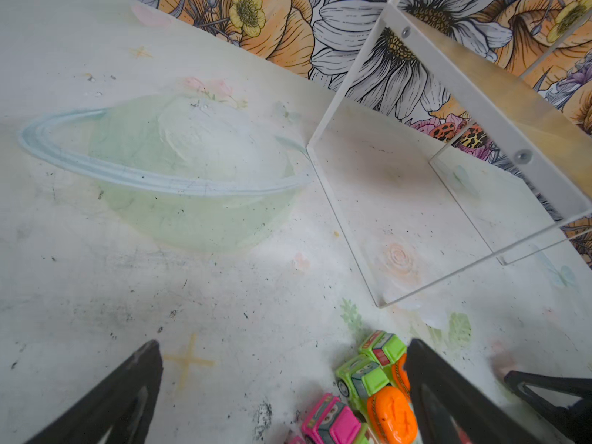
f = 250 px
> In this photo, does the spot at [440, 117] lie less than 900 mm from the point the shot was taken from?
Yep.
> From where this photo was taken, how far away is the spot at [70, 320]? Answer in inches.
About 5.6 in.
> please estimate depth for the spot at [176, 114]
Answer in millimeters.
About 261 mm.
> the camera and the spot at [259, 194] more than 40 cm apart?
Nope.
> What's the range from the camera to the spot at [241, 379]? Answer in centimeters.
About 16.6 cm.
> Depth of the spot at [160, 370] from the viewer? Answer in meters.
About 0.095 m.
